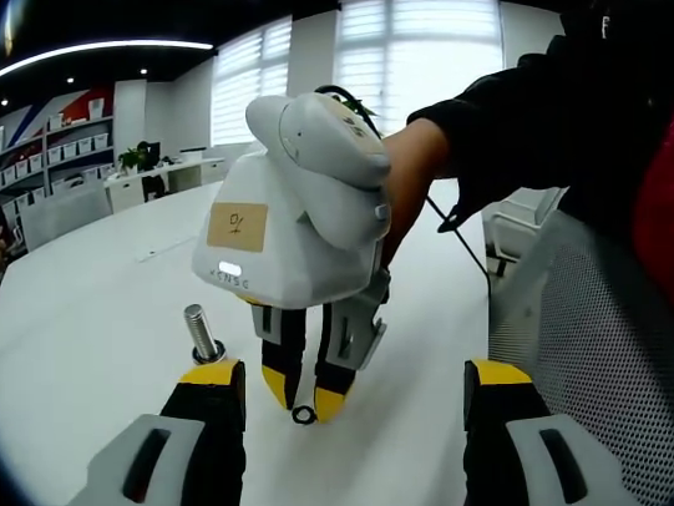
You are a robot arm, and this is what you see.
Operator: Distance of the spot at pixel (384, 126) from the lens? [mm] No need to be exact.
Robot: roughly 2355 mm
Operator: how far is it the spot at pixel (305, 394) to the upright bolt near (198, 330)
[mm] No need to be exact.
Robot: roughly 106 mm
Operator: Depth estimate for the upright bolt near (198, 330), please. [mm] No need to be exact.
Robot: roughly 197 mm
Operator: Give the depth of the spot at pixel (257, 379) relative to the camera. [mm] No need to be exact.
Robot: roughly 213 mm
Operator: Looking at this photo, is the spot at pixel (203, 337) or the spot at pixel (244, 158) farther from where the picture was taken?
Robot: the spot at pixel (203, 337)
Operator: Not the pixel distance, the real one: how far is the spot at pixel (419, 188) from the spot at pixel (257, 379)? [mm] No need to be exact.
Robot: roughly 206 mm
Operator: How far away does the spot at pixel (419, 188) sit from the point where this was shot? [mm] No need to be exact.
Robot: roughly 152 mm
